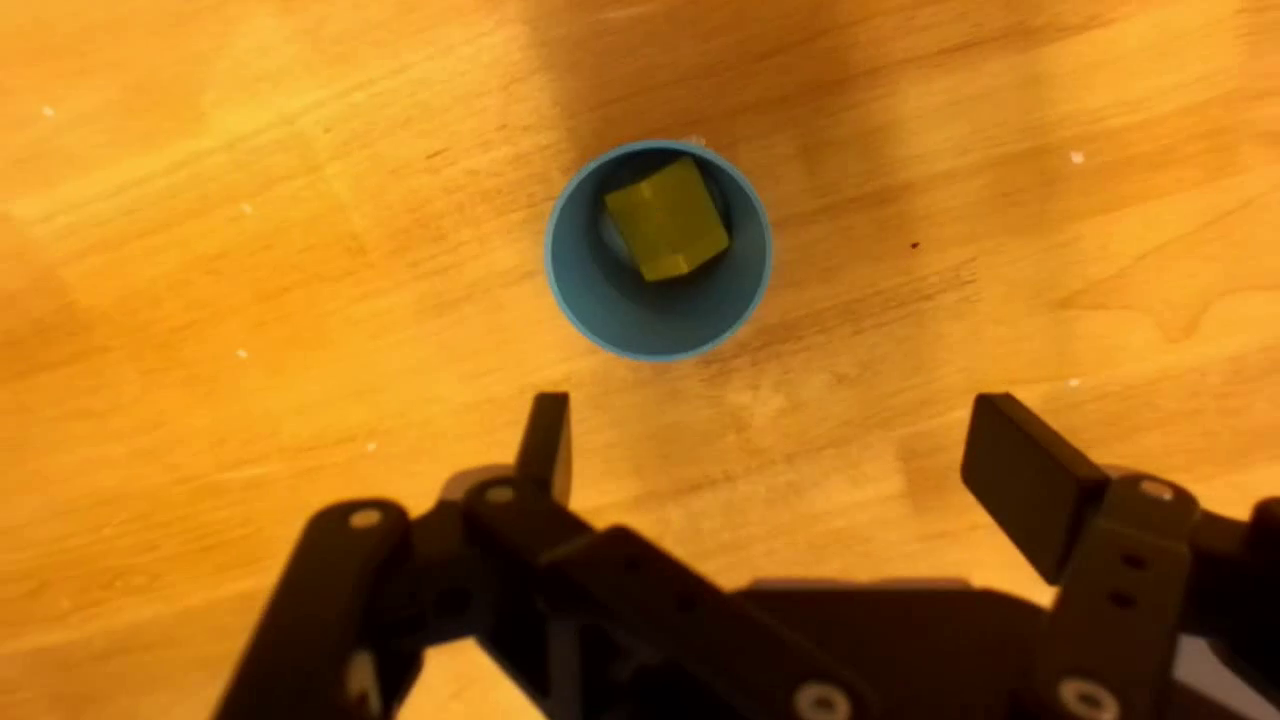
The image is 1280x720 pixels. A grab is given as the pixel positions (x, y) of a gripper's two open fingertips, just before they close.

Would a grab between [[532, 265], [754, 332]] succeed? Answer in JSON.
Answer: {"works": true}

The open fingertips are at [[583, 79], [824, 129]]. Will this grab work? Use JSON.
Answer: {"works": false, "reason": "slips"}

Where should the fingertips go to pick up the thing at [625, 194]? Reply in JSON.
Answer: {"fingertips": [[536, 238], [769, 296]]}

